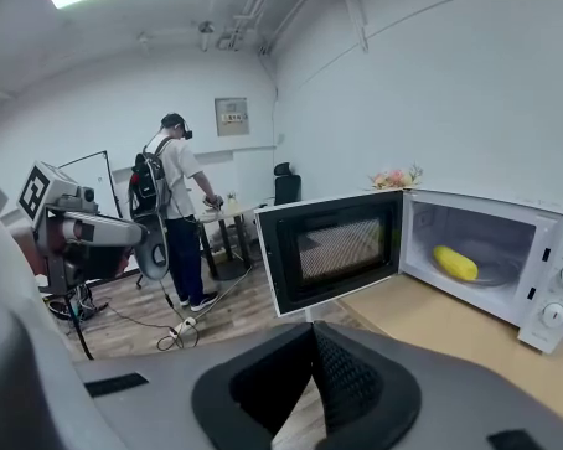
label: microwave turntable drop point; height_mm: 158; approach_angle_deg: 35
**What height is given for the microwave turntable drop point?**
The height given for the microwave turntable drop point is 158 mm.

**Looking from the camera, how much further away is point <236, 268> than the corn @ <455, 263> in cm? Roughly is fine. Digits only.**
193

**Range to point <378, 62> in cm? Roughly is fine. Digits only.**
104

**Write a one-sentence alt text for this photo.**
A robot gripper's view of a white microwave with a yellow item inside, while a person wearing a headset and backpack stands across the room.

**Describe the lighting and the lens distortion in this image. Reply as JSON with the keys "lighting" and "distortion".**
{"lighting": "indoor, fairly even, with a bright ceiling light at the top left", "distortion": "wide-angle, with curved lines towards the edges"}

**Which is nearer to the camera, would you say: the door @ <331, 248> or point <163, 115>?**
door @ <331, 248>

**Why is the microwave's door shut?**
The microwave's door isn't shut; it's wide open.

